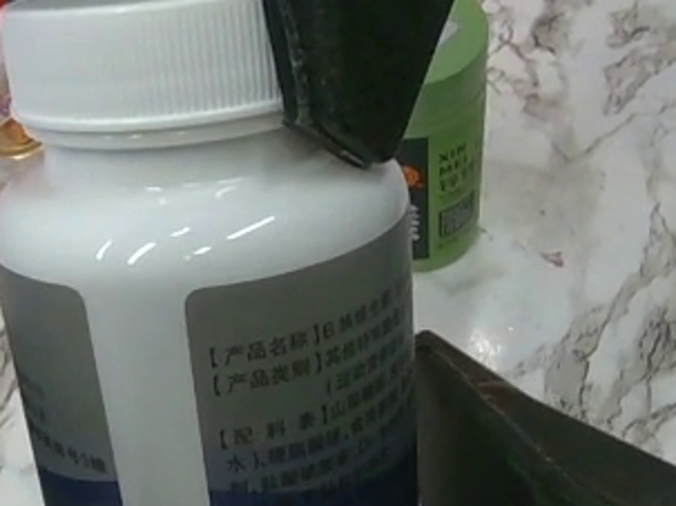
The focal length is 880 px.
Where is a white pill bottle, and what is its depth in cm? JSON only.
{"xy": [204, 275], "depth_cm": 8.4}
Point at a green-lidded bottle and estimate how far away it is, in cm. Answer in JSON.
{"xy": [442, 148], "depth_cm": 29.0}
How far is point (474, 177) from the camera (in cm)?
31.6
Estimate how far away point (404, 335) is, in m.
0.101
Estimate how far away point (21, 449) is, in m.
0.341
